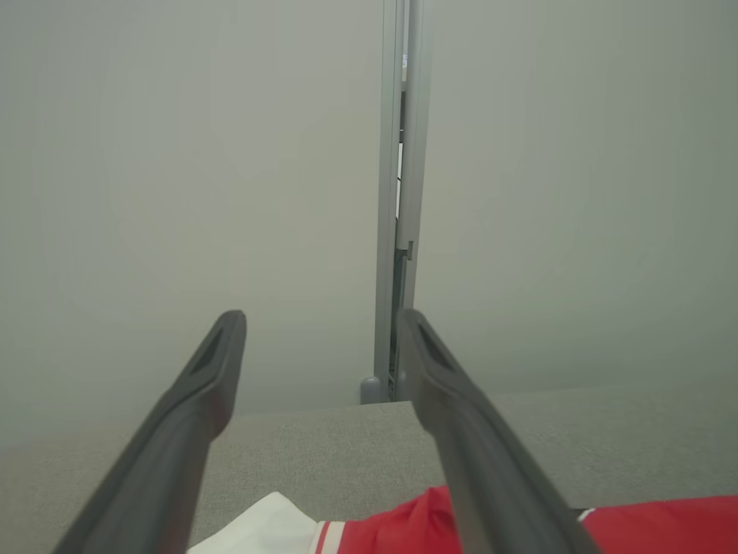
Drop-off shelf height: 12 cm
**Question:** I wonder if the spot at pixel [19, 322] is further away from the camera than the spot at pixel [711, 364].
**Answer:** no

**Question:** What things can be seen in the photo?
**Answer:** There are two gripper fingers, red and white fabric, a grey textured surface, and pale panels with metal frames.

**Question:** please estimate depth for the spot at pixel [51, 209]
Use millimeters. A rough figure will do. Leave out the unit.
**Answer:** 550

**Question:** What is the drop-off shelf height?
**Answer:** The drop-off shelf height is 12 cm.

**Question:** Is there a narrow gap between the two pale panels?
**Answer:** Yes, there is a narrow gap between them.

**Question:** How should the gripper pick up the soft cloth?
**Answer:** Pinch a raised fold gently.

**Question:** What depth does the camera see the garment at [682, 523] at? Use millimeters. A rough figure will do. Leave out the unit.
**Answer:** 276

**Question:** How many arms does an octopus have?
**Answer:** An octopus has eight arms.

